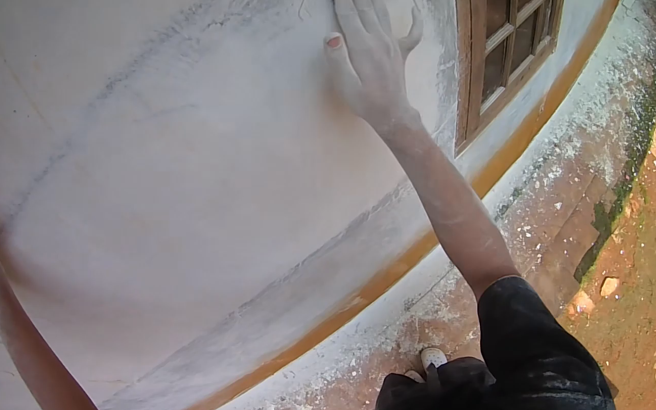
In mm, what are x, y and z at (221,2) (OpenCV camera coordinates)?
(-84, -169, 209)

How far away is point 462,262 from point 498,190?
1392 mm

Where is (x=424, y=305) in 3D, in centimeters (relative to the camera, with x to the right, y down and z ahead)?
(48.1, 49.2, 143.5)

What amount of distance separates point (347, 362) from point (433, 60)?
142.4 cm

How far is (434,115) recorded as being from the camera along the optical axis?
0.585 meters

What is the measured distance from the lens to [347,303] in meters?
1.184

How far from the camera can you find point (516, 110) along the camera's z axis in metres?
0.955

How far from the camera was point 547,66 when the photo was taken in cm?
91.8

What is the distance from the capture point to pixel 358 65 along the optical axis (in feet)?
0.961

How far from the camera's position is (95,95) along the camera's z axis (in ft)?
0.628

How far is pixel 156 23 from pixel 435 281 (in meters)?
1.529

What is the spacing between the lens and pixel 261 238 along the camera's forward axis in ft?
1.580

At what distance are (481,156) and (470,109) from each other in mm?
352

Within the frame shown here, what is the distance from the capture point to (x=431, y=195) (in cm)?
35.6

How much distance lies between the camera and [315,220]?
1.800ft

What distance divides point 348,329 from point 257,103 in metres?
1.402

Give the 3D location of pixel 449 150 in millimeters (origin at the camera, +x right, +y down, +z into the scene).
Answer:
(315, -139, 760)
